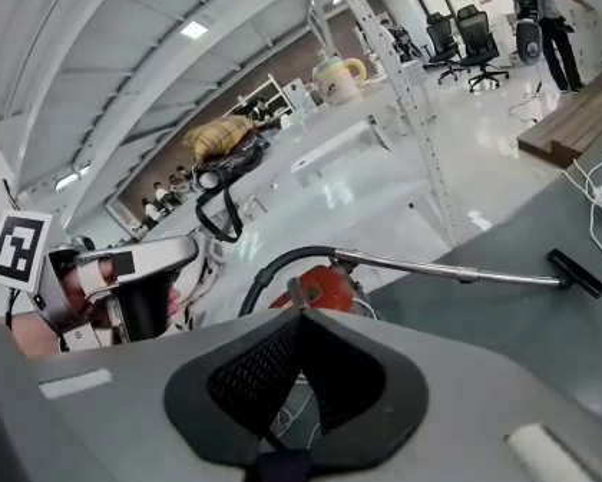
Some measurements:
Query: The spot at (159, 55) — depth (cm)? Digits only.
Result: 81.1
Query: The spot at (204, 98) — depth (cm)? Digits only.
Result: 97.4
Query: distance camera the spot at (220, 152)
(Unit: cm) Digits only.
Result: 70.1
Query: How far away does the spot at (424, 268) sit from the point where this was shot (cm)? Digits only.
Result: 58.8
